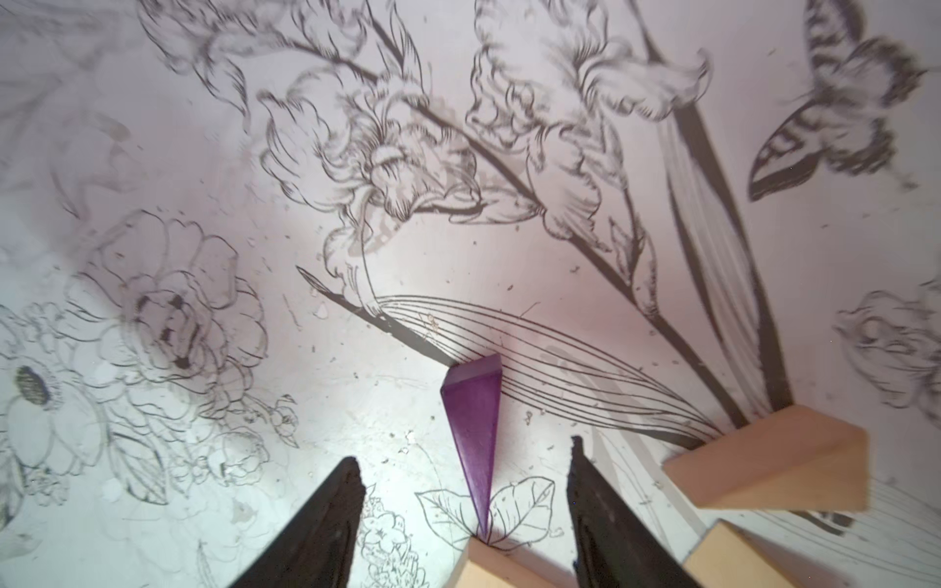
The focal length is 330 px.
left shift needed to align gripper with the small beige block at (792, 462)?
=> No
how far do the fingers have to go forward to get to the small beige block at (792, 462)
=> 2.1 centimetres
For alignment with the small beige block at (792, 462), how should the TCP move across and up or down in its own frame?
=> Right 12.2 centimetres, then down 2.1 centimetres
